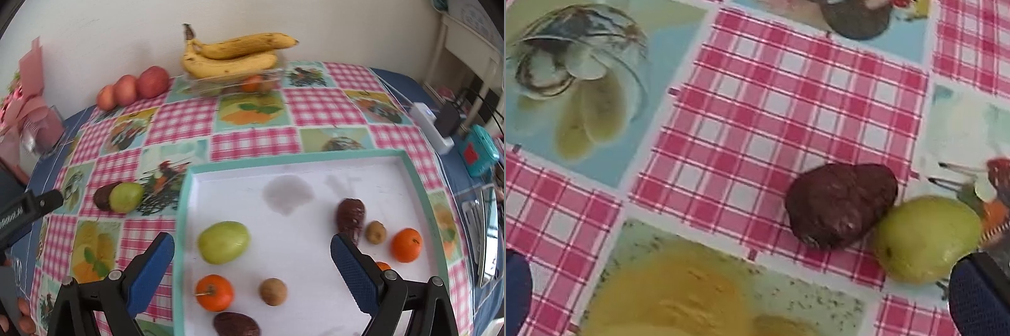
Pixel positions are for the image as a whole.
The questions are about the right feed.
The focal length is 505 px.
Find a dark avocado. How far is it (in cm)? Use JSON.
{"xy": [840, 205], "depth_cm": 18.8}
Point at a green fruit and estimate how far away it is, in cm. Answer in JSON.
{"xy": [929, 238], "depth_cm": 17.9}
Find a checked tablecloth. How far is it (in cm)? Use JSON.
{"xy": [794, 86], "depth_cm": 24.9}
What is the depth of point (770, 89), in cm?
24.7
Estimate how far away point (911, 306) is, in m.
0.197
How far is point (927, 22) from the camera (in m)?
0.274
